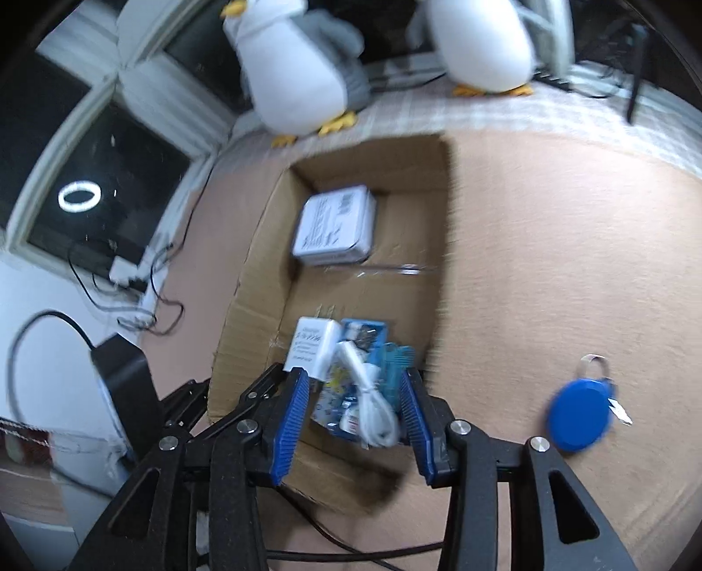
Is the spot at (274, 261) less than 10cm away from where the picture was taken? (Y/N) N
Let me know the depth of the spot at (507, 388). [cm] 15.6cm
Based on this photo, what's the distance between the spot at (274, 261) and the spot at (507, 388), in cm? 22.5cm
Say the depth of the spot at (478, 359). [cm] 17.3cm
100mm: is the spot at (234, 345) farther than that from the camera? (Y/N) Y
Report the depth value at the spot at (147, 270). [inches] 16.7in
